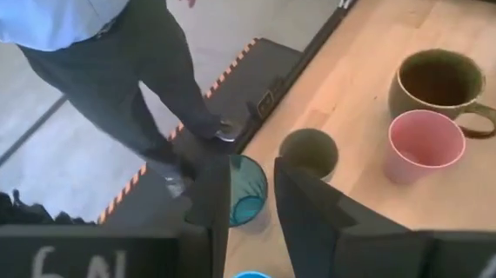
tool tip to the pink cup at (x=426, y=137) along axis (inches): 10.9
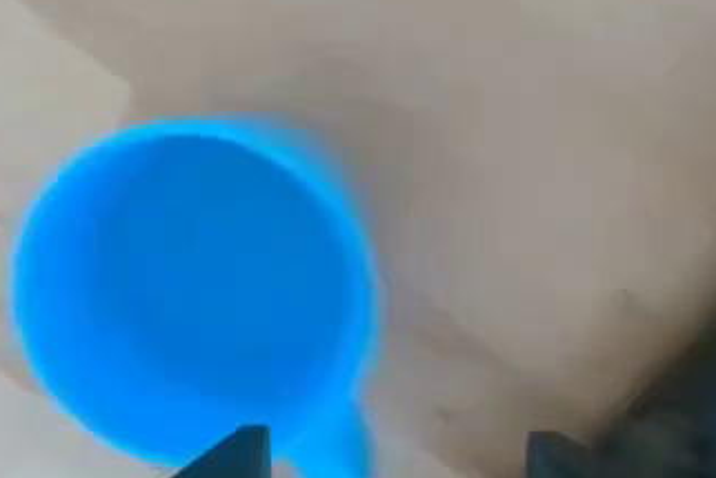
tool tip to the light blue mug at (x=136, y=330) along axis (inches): 3.5
